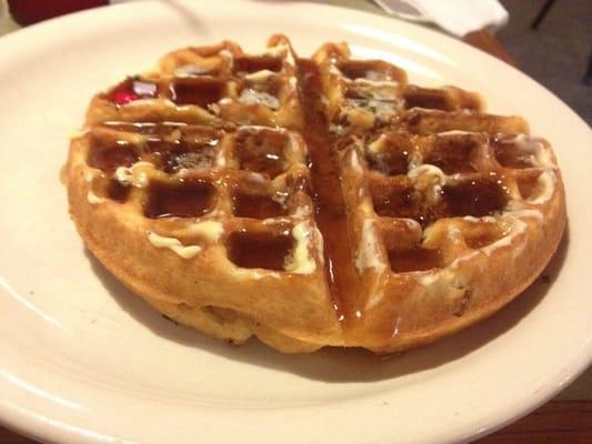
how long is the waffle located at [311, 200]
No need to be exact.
18 centimeters.
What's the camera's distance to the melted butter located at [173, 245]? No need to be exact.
38 centimeters.
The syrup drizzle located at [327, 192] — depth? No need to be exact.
43 centimeters.
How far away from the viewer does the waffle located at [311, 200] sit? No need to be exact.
41 centimeters.
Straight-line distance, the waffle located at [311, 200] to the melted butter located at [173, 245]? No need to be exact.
6 centimeters.
